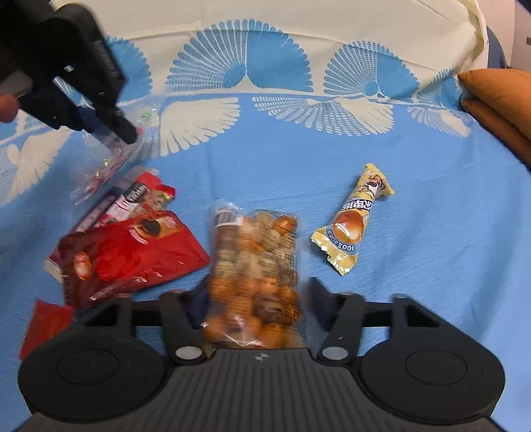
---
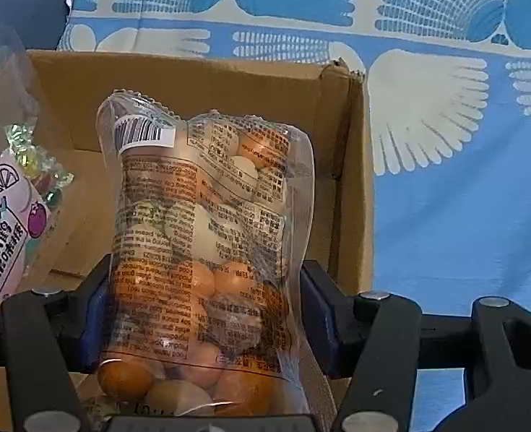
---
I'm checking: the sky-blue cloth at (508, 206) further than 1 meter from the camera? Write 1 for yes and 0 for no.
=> 0
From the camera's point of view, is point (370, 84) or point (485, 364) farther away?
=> point (370, 84)
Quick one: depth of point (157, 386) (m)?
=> 0.111 meters
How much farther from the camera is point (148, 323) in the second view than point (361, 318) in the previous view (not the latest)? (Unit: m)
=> 0.044 meters
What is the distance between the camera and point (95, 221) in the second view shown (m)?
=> 0.412 meters
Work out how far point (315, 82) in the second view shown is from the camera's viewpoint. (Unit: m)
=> 0.380 meters
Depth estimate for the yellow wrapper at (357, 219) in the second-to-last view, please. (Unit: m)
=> 0.187 meters
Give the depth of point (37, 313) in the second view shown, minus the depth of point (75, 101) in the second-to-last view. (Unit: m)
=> -0.226 meters
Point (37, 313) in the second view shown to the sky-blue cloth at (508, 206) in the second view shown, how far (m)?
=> 0.438 meters
